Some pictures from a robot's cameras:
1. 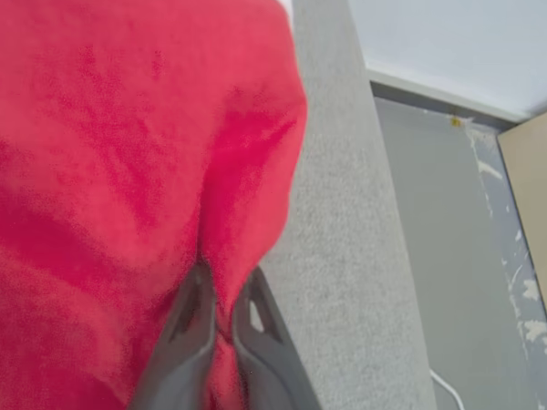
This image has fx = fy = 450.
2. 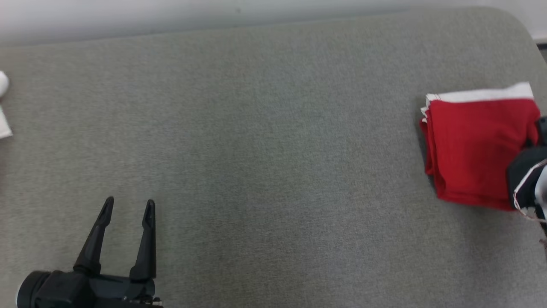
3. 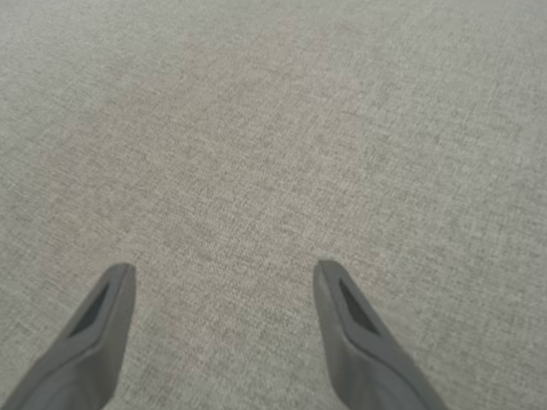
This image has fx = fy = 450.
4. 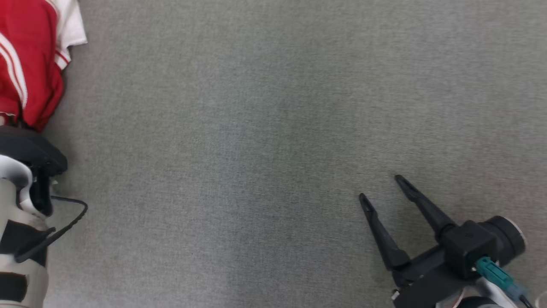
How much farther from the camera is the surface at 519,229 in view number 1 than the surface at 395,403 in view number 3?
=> 88.1 centimetres.
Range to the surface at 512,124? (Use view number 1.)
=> Approximately 96.7 centimetres.
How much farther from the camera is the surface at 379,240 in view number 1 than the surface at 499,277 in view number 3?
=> 11.2 centimetres.
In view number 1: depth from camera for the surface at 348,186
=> Approximately 23.5 centimetres.
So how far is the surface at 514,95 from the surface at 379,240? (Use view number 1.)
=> Approximately 74.9 centimetres.
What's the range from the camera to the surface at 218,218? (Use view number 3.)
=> Approximately 14.4 centimetres.
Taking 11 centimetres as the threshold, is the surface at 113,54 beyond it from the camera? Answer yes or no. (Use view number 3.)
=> Yes.
